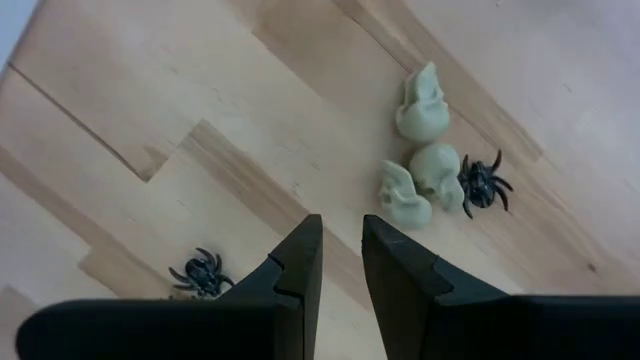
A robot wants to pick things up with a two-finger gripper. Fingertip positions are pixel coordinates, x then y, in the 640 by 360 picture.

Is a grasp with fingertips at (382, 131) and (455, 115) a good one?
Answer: Yes

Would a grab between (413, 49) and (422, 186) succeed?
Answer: No

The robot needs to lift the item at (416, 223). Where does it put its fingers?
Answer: [[371, 163], [468, 139]]

